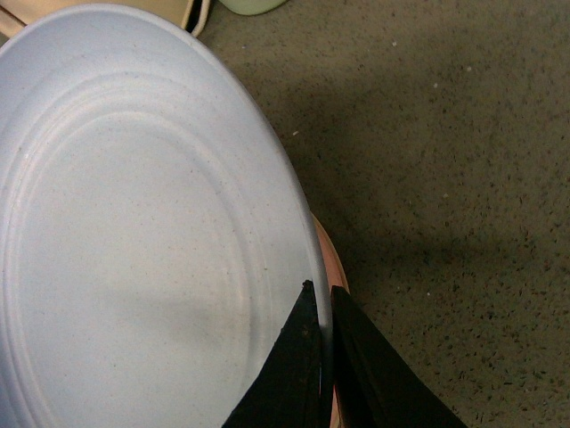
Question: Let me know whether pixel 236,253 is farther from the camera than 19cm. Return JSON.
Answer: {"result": false}

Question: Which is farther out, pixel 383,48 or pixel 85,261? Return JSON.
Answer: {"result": "pixel 383,48"}

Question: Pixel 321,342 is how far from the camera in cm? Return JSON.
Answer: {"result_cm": 8.1}

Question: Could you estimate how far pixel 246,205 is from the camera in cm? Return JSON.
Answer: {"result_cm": 12.2}

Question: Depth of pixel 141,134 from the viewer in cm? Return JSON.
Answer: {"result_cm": 14.4}

